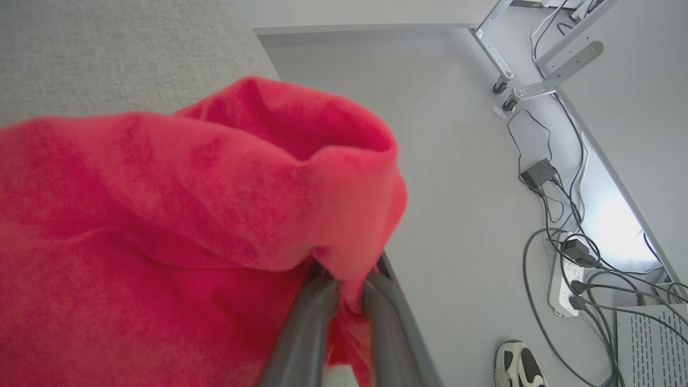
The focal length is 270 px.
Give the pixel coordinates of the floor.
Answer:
(457, 134)

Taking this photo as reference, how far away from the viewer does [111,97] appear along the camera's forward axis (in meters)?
0.165

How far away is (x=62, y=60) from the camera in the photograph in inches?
6.33

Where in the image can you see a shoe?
[518,365]

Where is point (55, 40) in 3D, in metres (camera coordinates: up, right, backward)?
(0.103, -0.194, -0.164)

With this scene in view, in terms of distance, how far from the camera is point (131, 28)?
191 millimetres

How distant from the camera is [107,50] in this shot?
17.6 cm

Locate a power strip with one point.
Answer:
[564, 285]

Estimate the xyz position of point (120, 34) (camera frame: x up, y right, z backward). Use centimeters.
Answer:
(11.7, -16.4, -18.5)

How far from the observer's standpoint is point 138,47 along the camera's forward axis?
0.603 feet

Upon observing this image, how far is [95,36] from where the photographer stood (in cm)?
17.8

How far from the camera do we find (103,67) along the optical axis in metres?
0.170

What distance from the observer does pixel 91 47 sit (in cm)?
17.3
